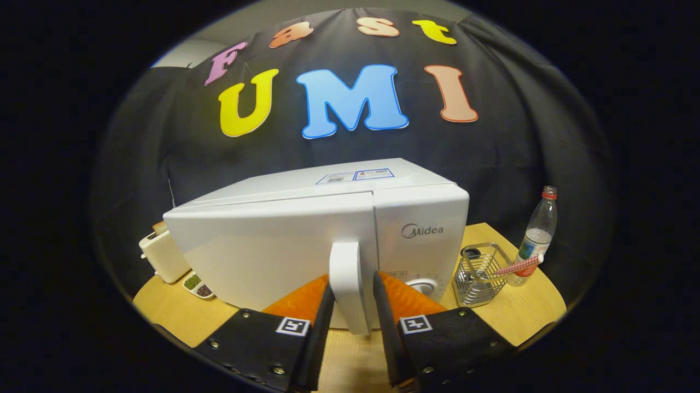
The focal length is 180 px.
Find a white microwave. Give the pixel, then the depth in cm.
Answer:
(273, 245), 13.3 cm

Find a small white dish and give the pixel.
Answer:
[197, 286]

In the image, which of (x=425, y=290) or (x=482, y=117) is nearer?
(x=425, y=290)

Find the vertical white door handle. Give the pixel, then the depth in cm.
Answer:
(347, 284), 11.0 cm

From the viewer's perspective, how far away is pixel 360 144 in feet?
1.710

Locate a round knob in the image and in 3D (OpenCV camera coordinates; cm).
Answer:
(424, 287), at (6.1, 8.5, 13.3)

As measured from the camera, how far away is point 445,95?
1.443ft

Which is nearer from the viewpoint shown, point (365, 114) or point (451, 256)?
point (451, 256)

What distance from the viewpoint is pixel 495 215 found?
50.6 centimetres

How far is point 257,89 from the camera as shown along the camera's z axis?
0.466m

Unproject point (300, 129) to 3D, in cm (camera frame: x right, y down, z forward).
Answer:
(-17.5, -27.7, 51.4)

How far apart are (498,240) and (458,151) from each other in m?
0.339

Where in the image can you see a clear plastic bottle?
[538,234]

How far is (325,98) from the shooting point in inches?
18.79

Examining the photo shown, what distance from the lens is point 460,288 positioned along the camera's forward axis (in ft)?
0.739

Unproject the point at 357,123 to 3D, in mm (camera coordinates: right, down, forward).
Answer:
(10, -285, 501)

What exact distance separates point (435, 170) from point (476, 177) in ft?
0.502

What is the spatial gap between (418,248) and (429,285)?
0.165 feet

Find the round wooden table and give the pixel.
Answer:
[503,322]

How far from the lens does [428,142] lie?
19.66 inches

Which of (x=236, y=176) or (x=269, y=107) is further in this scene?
(x=236, y=176)

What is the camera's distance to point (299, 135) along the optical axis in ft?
1.708
